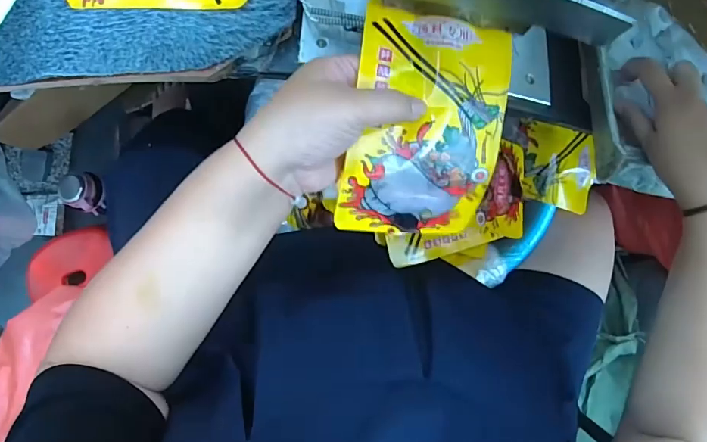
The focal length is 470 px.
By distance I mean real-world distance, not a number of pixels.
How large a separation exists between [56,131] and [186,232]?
2.755ft

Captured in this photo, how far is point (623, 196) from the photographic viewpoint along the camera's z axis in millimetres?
859

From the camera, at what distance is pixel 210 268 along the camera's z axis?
0.301 m

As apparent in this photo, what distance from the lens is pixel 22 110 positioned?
73.3cm

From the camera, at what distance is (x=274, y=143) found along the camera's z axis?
28.3 centimetres

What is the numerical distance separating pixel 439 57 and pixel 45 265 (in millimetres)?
866

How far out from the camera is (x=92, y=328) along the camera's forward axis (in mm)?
283

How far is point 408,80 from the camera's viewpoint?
326 millimetres

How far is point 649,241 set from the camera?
80.3 cm

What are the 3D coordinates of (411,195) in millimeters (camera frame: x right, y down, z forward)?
(43, -19, 345)

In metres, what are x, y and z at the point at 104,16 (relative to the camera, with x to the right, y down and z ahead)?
(-0.214, -0.197, 0.356)

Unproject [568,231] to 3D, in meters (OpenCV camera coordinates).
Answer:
(0.279, 0.005, 0.560)

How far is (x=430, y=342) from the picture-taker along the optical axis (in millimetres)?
368

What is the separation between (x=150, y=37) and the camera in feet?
1.177

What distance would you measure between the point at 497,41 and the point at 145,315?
32.8 centimetres
